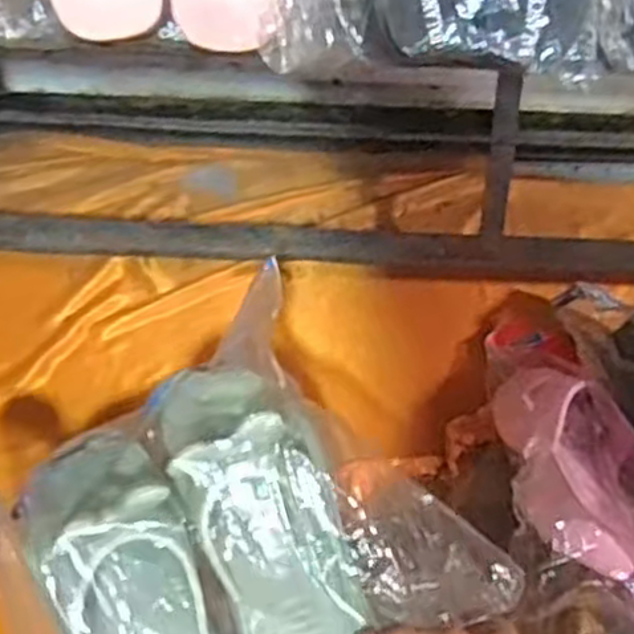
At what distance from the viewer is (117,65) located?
1.091m

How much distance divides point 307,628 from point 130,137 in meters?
0.616

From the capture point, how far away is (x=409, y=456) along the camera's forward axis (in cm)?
84.1

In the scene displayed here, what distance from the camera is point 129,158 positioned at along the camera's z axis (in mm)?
995

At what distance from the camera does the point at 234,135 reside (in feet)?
3.268

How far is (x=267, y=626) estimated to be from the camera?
0.555m

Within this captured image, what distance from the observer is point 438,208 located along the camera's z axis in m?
0.977

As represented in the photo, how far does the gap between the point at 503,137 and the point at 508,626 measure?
1.358ft

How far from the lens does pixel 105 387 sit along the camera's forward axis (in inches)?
34.13

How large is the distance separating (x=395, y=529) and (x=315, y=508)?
5.5 centimetres

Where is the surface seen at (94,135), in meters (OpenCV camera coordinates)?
(-0.241, -0.198, 1.000)

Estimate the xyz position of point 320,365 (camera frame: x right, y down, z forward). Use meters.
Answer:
(0.004, 0.046, 0.884)

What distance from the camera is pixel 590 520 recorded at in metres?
0.643

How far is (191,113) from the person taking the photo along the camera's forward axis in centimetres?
99.9

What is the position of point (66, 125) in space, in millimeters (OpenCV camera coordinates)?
(-272, -210, 1002)
